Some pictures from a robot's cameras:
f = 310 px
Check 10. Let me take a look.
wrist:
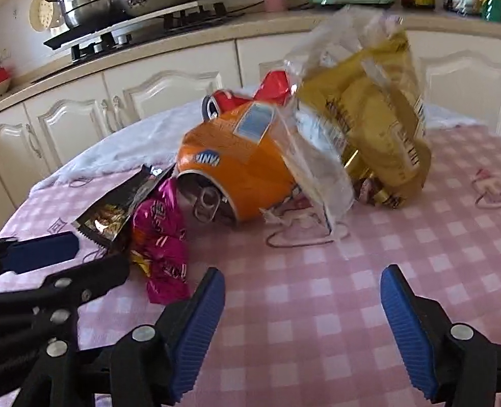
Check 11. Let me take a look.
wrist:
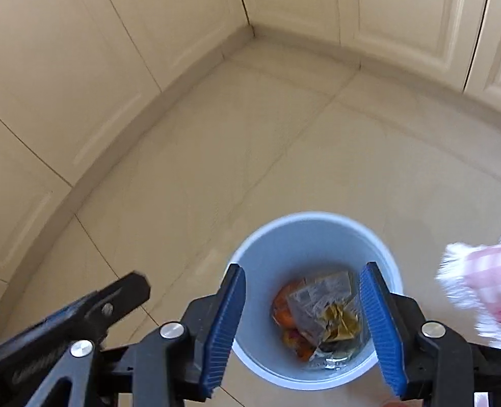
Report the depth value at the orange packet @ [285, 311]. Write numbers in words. Twenty-two inches.
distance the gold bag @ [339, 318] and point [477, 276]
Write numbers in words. Fourteen inches.
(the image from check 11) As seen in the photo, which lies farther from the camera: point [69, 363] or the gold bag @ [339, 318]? The gold bag @ [339, 318].
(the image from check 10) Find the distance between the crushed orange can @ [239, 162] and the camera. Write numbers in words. Eight inches.
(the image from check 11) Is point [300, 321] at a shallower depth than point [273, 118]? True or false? True.
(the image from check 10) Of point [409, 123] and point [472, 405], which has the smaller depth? Point [472, 405].
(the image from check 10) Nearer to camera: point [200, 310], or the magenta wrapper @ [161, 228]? Point [200, 310].
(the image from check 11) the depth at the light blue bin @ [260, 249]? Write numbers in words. Eighteen inches.
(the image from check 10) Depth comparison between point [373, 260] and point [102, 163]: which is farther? Point [102, 163].
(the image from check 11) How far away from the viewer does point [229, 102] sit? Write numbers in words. Thirty-nine inches.
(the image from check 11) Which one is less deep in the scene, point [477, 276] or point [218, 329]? Point [218, 329].
